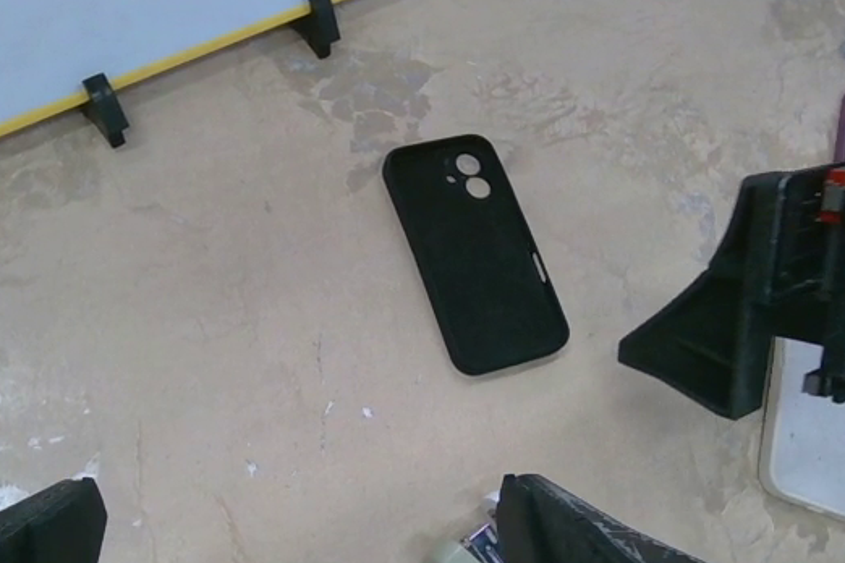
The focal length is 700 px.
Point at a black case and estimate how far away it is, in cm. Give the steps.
Position in the image: (497, 309)
Edges: (434, 141), (517, 363)
Apparent size = √((517 - 434)² + (363 - 141)²) = 237 px
True size ≈ 15.2 cm
Depth = focal length × true size / apparent size = 700 × 15.2 / 237 = 44.9 cm
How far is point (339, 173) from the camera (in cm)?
43.0
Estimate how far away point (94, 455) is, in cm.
35.6
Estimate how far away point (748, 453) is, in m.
0.426
